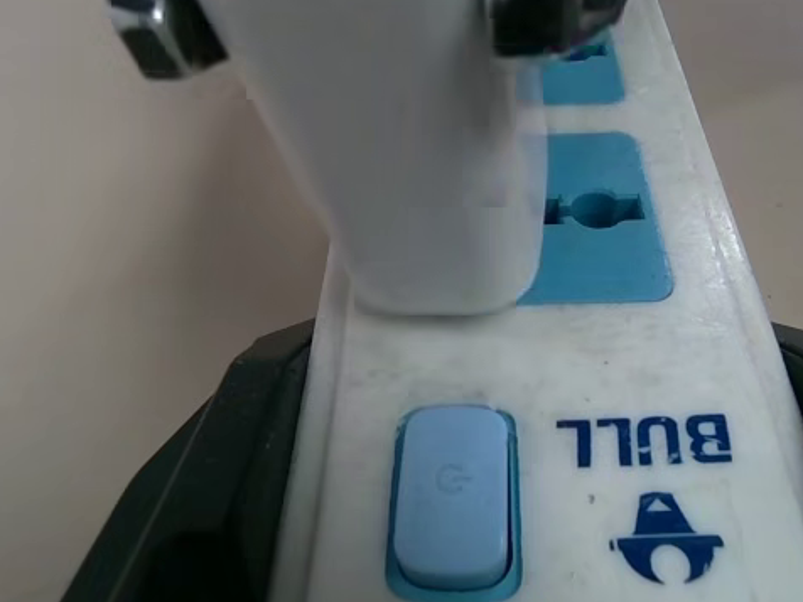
The real-world length of the light blue switch comes to approximately 1.8 centimeters.
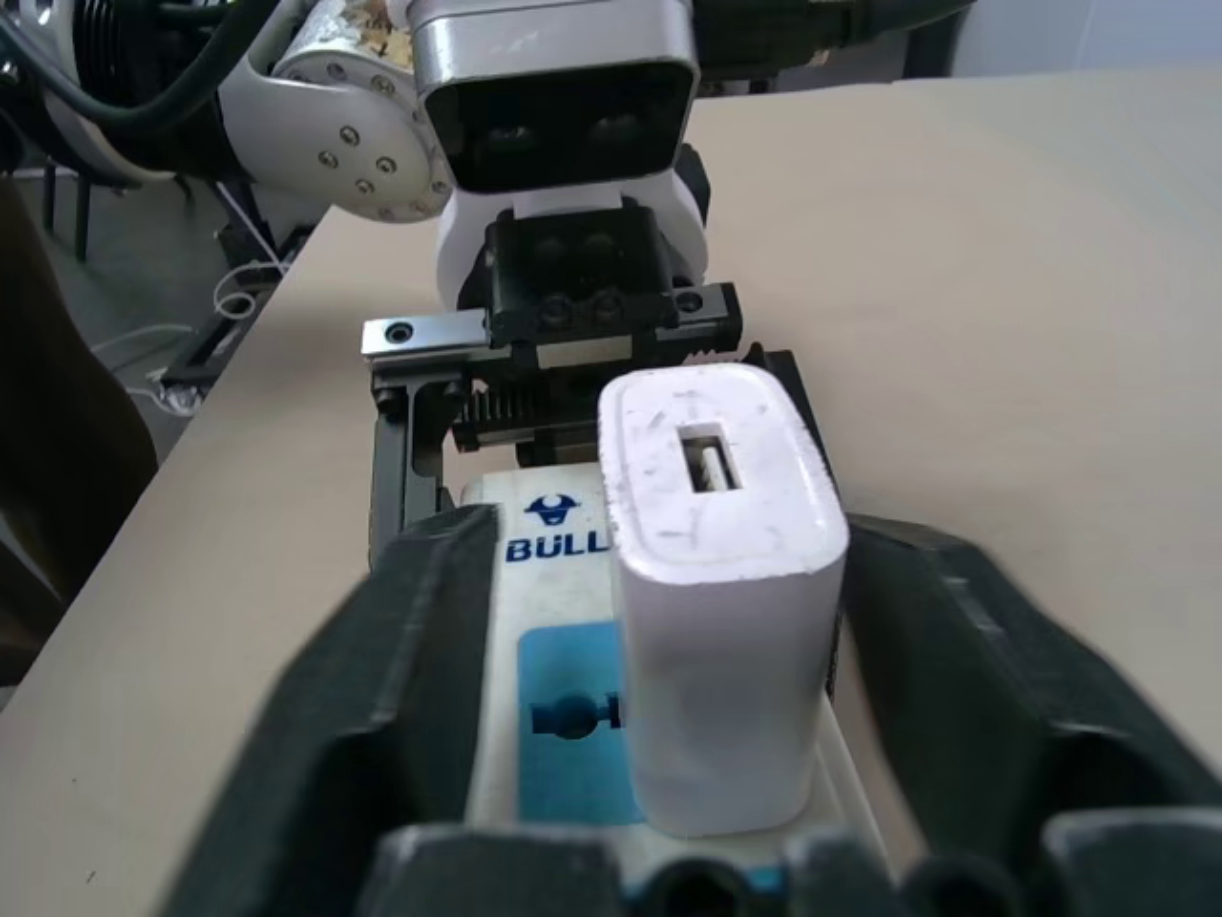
The real-world length of the white charger comes to approximately 6.1 centimeters.
